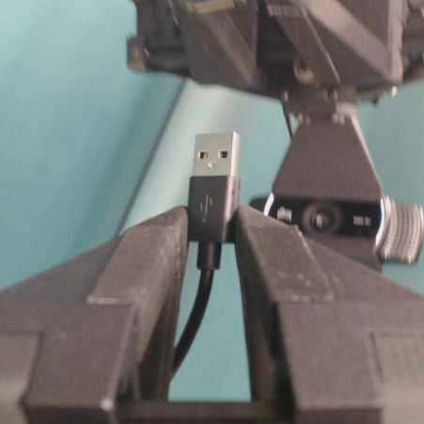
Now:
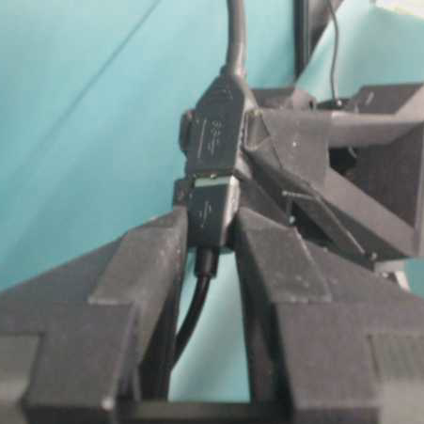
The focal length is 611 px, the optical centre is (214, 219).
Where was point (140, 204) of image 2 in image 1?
[58, 94]
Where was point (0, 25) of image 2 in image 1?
out of view
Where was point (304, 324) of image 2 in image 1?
on the gripper
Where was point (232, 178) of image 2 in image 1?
moved
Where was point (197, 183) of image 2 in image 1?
moved
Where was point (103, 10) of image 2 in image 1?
out of view
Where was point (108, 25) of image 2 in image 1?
out of view
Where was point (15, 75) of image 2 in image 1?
out of view
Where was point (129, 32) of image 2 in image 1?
out of view
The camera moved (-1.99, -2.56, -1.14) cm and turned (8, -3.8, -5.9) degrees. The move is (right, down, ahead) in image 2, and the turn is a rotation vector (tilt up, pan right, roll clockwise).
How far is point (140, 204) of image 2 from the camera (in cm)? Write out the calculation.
Same point in image 1: (58, 94)
Lens distortion: small
Corrected for the turn = (58, 94) rotated by (-8, 3.8, 5.9) degrees = (112, 169)
Parallax in y = 169 − 204 = -35 px
Pixels from centre = 169 − 219 = -50 px
Depth = (focal length × move down − pixels from centre × move ahead) / parallax = (611 × (-2.56) − (-50) × (-1.14)) / (-35) = (-1564.16 − 57) / (-35) = -1621.16 / (-35) = 46.3 cm
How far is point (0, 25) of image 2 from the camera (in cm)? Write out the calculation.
Same point in image 1: out of view, so can't triangulate
Depth ≈ 27.4 cm
